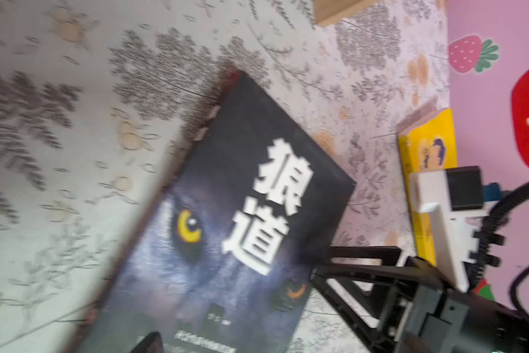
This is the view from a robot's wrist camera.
Measured against the claw, the black paperback book near (230, 244) lies left.
With respect to the fingers, the yellow book near (426, 139) is located on the right.
To be level with the yellow book near (426, 139), the gripper must still advance 34.5 centimeters.
